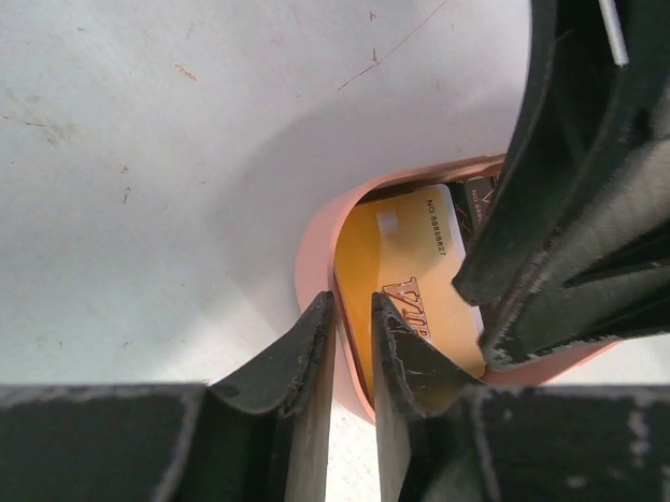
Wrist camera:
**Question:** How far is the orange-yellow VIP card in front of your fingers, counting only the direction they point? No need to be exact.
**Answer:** ~0.04 m

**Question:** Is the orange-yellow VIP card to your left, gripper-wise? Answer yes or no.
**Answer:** no

